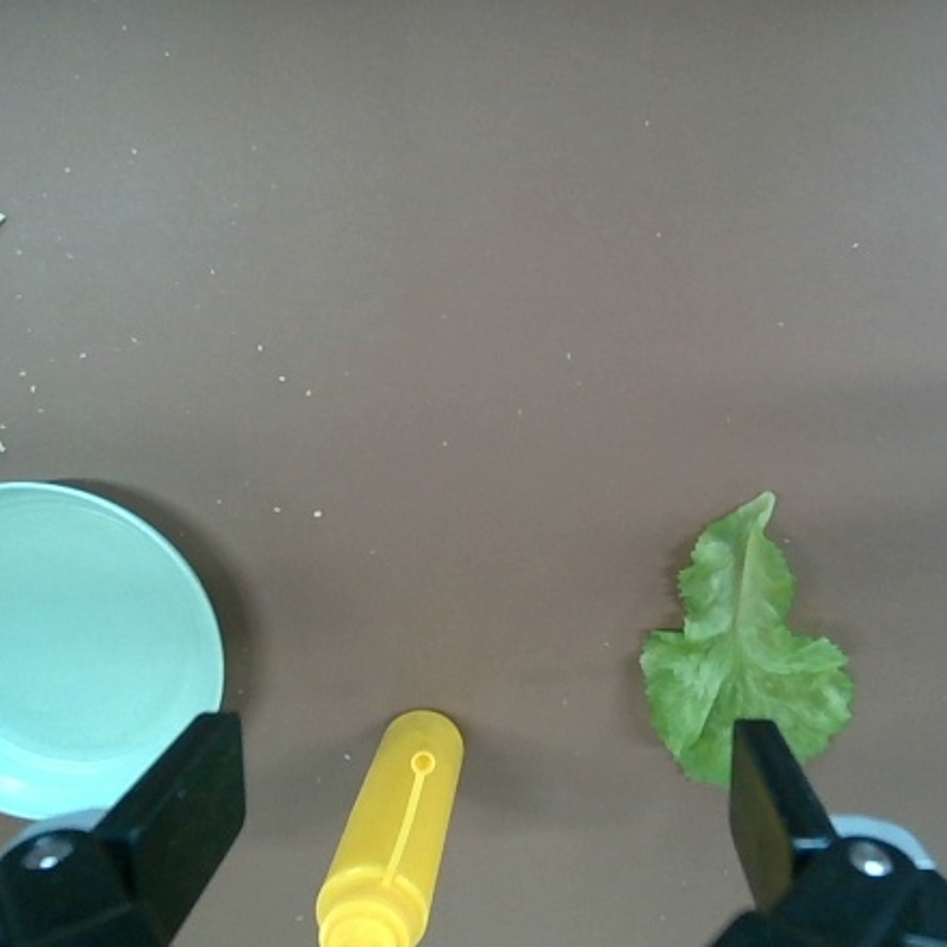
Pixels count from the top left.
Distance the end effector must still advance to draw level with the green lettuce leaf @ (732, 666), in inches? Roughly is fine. Around 11 in forward.
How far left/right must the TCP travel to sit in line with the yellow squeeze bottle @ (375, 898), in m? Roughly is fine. 0.06 m to the left, more or less.
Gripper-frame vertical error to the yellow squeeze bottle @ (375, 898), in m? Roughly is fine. The gripper should go 0.15 m down.
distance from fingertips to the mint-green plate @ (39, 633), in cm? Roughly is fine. It measures 42 cm.
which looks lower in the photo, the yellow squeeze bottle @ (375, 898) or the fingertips In the photo, the yellow squeeze bottle @ (375, 898) appears lower than the fingertips.
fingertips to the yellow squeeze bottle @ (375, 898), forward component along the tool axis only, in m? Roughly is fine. 0.16 m.
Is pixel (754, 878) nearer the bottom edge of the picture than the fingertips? Yes.
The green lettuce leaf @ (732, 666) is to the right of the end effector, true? yes
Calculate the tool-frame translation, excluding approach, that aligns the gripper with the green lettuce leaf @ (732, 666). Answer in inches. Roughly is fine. Move the gripper 5 in to the right and 4 in down.
